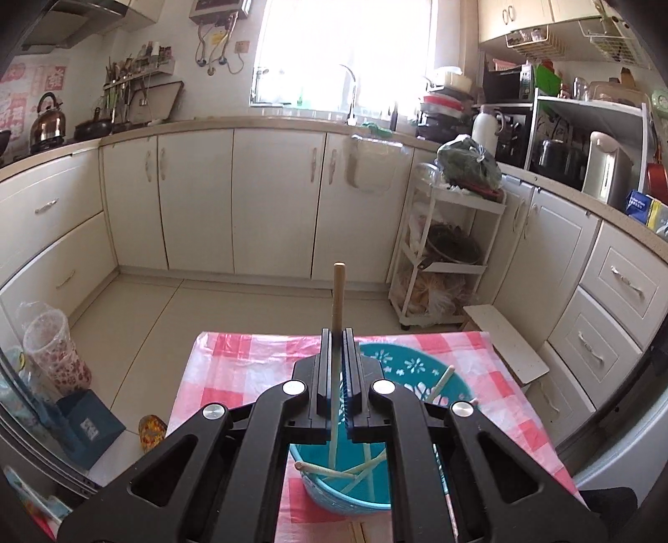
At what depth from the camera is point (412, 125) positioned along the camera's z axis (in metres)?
1.386

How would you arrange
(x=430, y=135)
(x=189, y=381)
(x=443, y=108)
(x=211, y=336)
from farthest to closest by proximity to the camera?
(x=430, y=135) → (x=443, y=108) → (x=211, y=336) → (x=189, y=381)

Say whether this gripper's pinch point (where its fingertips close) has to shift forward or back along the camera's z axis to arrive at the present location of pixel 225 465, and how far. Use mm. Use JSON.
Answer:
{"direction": "back", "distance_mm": 78}

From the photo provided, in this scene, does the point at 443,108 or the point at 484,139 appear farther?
the point at 443,108

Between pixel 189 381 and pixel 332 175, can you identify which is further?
pixel 332 175

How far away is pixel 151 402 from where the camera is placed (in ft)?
1.968

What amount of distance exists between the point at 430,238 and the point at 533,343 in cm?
61.0

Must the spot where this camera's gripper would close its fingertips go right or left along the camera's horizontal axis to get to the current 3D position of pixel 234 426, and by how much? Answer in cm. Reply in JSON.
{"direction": "left", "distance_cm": 3.0}

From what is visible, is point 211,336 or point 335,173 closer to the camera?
point 211,336

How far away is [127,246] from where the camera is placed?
1.032 m

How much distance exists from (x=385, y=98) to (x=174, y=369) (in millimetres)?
1769

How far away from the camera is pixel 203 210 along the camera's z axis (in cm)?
100.3

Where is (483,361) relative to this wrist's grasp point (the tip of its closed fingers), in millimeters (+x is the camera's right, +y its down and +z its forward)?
(268, 124, 248)

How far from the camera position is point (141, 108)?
0.985 m

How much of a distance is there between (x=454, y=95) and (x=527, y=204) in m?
0.793

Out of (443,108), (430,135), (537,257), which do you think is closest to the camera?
(537,257)

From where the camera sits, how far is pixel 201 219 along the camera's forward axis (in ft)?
3.358

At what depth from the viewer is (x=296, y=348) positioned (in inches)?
14.85

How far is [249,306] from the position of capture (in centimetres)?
110.4

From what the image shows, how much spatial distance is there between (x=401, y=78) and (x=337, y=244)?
46.40 inches

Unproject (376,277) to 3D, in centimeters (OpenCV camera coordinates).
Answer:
(21.9, 2.7, 124.9)

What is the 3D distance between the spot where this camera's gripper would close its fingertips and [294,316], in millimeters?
984

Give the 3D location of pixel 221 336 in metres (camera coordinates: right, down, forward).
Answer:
(-0.172, 0.101, 0.367)

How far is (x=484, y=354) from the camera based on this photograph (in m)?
0.392

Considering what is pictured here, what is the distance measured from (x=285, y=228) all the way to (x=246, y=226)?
17.4 cm

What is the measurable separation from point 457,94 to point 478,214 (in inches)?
28.29

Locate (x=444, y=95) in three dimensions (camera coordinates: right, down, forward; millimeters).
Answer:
(586, -914, 1011)
